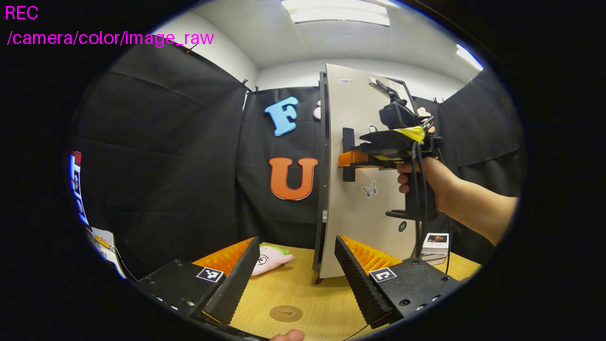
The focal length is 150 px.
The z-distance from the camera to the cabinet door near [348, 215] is 39.7 centimeters.
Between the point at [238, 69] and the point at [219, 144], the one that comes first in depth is the point at [219, 144].
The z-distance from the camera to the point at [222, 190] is 89.0 centimeters.
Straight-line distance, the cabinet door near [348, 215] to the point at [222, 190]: 81.4 centimeters.
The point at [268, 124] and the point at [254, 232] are 89.7 centimeters apart.
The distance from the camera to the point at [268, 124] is 106.7 centimeters.
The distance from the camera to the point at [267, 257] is 51.3 centimeters.
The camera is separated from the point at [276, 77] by 170.4 centimeters.
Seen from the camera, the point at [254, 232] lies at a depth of 96.5 centimeters.
